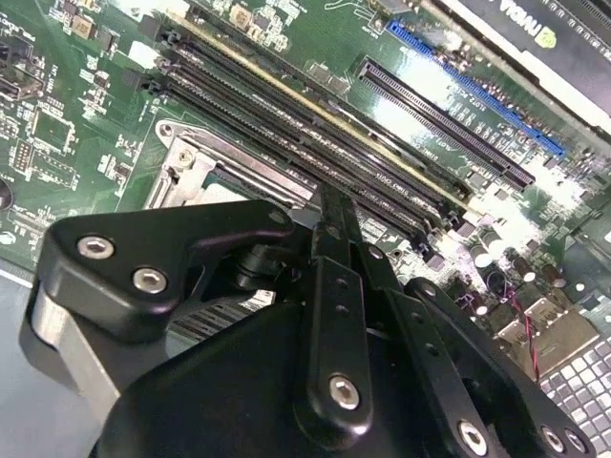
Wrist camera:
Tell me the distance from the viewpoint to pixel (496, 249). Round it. Somewhere near 7 inches.
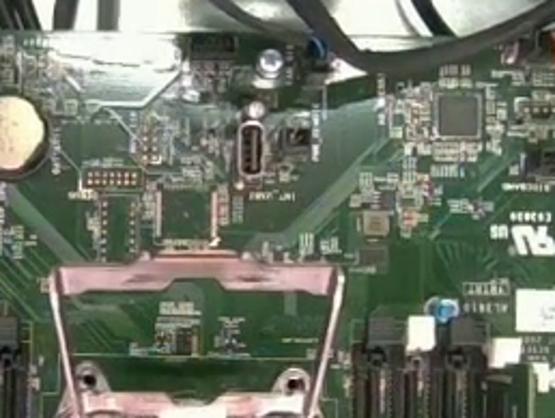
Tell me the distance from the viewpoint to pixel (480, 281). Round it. Somewhere near 10 inches.
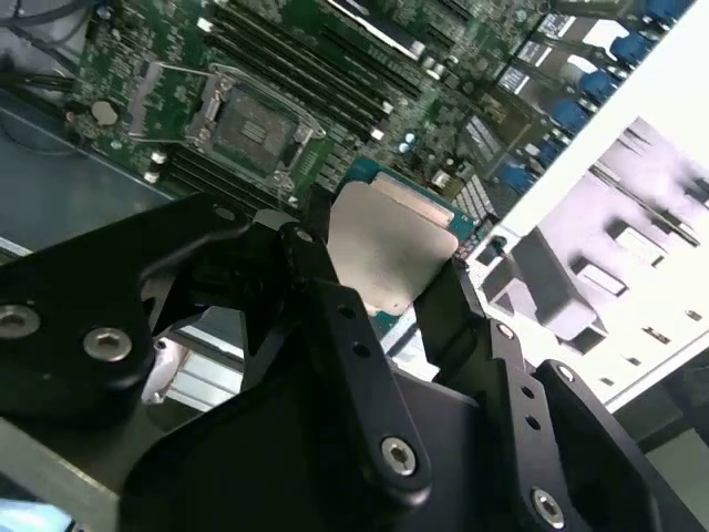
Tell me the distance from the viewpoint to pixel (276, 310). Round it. Somewhere near 4 inches.
